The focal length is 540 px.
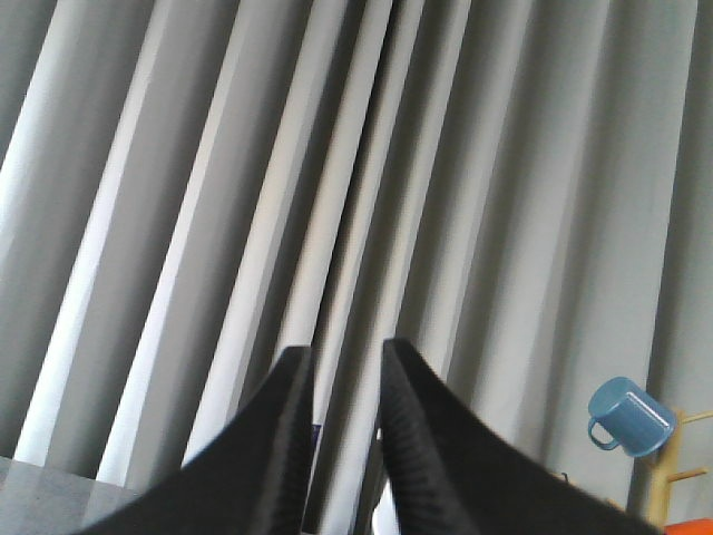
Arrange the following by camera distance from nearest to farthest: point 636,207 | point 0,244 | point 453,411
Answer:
1. point 453,411
2. point 0,244
3. point 636,207

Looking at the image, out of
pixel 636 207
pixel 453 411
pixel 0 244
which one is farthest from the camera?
pixel 636 207

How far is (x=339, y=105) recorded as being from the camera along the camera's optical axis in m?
0.880

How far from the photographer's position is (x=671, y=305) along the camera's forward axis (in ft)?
2.758

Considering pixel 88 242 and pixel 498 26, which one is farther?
pixel 498 26

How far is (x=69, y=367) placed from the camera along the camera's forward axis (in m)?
0.760

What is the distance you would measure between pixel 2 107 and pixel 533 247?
0.821 meters

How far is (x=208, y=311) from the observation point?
2.718ft

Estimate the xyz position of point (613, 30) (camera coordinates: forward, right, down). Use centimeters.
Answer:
(88.3, 41.1, -34.0)

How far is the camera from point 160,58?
0.832 m

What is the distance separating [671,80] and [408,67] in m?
0.412

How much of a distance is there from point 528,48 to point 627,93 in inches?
6.86

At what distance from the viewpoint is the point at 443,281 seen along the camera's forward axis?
81.1 cm

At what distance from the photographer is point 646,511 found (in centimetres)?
76.2

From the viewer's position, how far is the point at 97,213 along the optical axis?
2.627ft

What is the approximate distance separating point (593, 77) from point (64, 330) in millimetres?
860

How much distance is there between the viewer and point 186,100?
86.4 centimetres

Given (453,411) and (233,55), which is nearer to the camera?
(453,411)

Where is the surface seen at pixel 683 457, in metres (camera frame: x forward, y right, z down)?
(0.812, 0.482, 0.317)

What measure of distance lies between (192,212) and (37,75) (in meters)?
0.305

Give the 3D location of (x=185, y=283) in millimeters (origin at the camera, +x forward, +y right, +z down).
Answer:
(799, -250, 60)

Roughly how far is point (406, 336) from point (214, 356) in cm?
28.4
